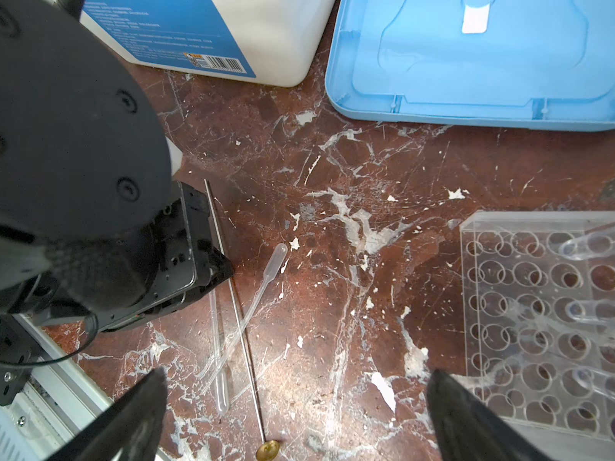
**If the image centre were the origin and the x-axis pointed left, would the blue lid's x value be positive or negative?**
Negative

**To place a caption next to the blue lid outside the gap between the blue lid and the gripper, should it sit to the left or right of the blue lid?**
Right

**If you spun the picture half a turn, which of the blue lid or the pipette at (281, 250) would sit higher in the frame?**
The pipette

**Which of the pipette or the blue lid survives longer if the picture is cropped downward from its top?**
The pipette

